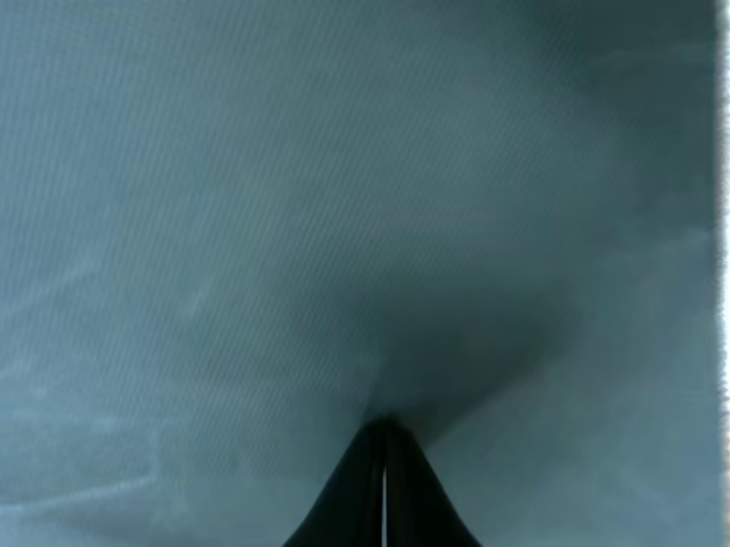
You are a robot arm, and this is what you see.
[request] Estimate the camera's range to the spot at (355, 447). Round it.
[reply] around 3 in
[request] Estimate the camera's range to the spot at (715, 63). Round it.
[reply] around 5 in
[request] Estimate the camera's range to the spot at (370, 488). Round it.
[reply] around 3 in
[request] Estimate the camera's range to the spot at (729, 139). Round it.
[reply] around 6 in
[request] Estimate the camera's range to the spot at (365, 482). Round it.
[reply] around 3 in
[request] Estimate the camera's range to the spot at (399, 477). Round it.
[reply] around 3 in
